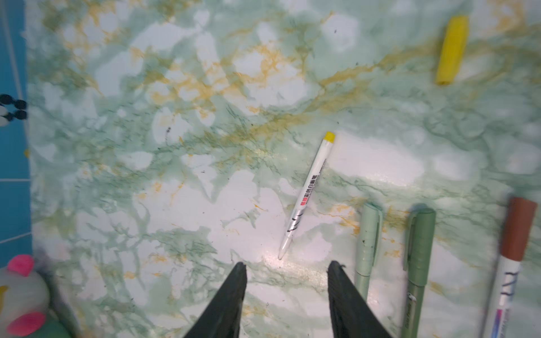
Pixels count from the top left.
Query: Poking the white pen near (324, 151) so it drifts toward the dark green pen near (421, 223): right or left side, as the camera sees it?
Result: Left.
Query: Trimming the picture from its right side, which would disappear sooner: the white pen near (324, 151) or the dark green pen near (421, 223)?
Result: The dark green pen.
